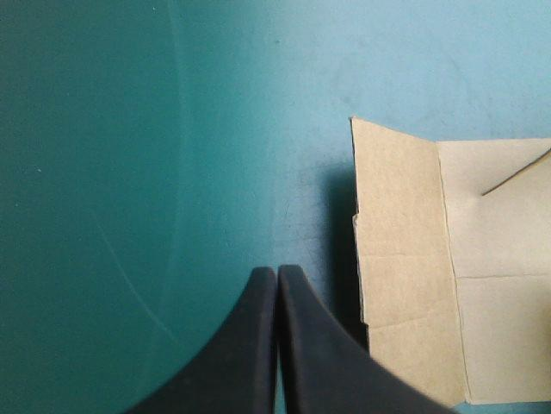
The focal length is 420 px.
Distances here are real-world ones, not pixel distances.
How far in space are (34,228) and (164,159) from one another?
9.9 cm

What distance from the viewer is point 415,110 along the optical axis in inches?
12.63

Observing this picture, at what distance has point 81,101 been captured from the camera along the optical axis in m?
0.319

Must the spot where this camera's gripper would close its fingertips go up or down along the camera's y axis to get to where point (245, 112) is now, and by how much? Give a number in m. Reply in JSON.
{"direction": "up", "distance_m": 0.086}

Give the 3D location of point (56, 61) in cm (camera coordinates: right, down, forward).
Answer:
(-16.3, -9.4, 32.6)

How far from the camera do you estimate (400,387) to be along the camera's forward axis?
0.064 m

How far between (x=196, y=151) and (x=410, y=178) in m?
0.150

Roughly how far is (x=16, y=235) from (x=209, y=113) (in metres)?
0.157

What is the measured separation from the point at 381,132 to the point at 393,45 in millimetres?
117

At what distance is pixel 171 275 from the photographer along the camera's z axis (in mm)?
291

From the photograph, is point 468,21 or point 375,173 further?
point 468,21

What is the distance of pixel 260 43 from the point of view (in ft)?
1.088

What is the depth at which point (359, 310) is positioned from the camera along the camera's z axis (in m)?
0.287

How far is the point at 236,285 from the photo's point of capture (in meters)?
0.291

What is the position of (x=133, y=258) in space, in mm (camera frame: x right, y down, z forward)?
(-95, 50, 293)

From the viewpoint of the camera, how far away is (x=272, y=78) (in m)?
0.325

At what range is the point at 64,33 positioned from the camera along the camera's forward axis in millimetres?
332

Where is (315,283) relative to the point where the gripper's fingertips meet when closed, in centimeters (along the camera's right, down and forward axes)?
(2.8, 3.5, 17.1)

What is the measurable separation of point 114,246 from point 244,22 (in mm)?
195

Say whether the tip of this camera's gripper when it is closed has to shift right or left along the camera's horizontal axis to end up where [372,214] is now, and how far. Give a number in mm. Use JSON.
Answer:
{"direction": "right", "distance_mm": 53}

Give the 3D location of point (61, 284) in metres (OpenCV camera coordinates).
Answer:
(-0.141, 0.066, 0.289)

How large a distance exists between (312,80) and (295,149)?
57 millimetres

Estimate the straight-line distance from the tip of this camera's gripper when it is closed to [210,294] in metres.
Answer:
0.179
